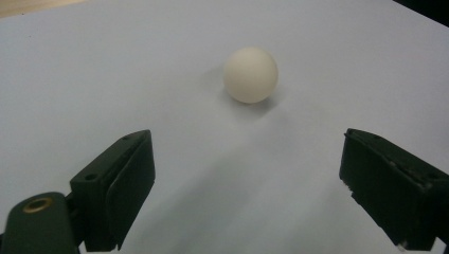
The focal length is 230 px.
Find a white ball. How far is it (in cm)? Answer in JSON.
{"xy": [250, 78], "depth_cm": 15.1}
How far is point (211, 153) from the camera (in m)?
0.15
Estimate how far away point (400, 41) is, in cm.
25.8
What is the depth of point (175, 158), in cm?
14.6
